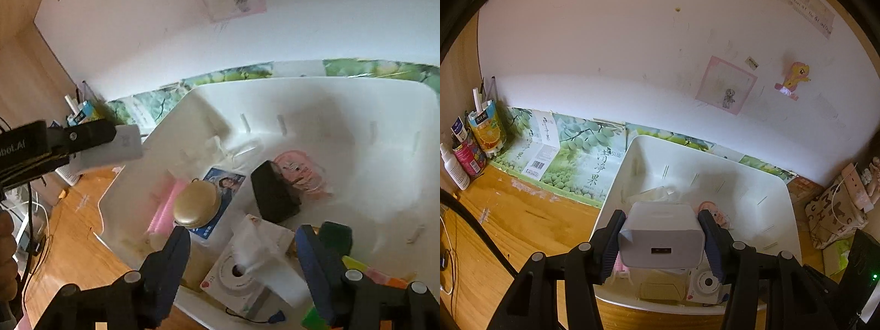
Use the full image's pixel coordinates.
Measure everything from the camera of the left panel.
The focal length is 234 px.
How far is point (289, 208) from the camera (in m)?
0.204
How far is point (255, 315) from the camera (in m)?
0.167
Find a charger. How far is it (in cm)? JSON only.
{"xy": [123, 145], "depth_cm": 15.0}
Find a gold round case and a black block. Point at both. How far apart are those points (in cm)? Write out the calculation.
Gold round case: at (197, 205), depth ≈ 22.1 cm
Black block: at (273, 194), depth ≈ 21.3 cm
Offset in the image plane ≈ 7.4 cm
Depth offset = 22.1 - 21.3 = 0.8 cm
Total distance = √(offset in the image plane² + depth offset²) = √(7.4² + 0.8²) = 7.4 cm
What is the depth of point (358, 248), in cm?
17.3
